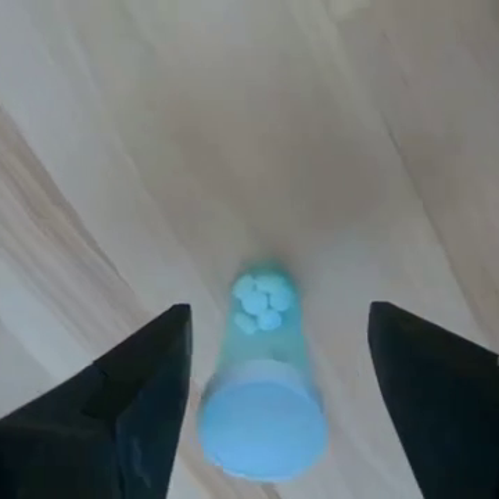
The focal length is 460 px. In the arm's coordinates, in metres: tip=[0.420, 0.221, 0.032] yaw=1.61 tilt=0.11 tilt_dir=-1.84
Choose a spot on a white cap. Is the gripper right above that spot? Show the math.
White cap: pixel (262, 424)
Spot straight below the gripper: (289, 328)
Offset right in the image ~ -0.004 m
Offset up in the image ~ -0.010 m
Image right, in the arm's axes = (cos(yaw), sin(yaw)) = (cos(1.61), sin(1.61)) = (-0.039, 0.999)
Image up, in the arm's axes = (-sin(yaw), cos(yaw)) = (-0.999, -0.039)
Move = offset right * image right + offset up * image up = -0.004 * (-0.039, 0.999) + (-0.010) * (-0.999, -0.039) = (0.010, -0.004) m
New position = tip + move = (0.420, 0.221) + (0.010, -0.004) = (0.430, 0.217) m
Length of the move = sqrt(0.010**2 + (-0.004)**2) = 0.011 m
Lined up (within 0.02 m)? 0.011 < 0.02, so yes
